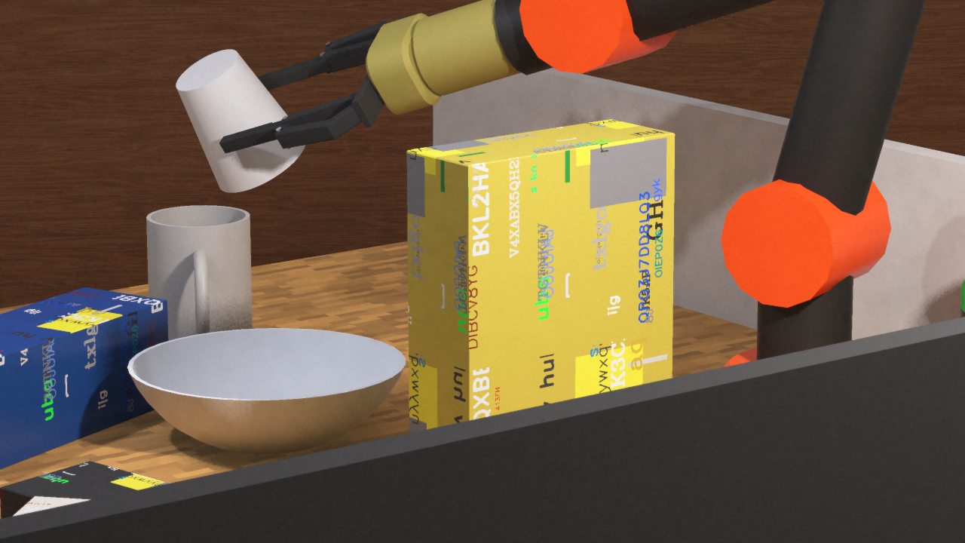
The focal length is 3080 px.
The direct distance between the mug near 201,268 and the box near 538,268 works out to 0.39 m.
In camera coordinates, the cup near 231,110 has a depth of 2.27 m.
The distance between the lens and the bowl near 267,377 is 2.12 m.
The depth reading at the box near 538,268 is 1.82 m.
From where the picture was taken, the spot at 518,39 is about 2.16 m away.
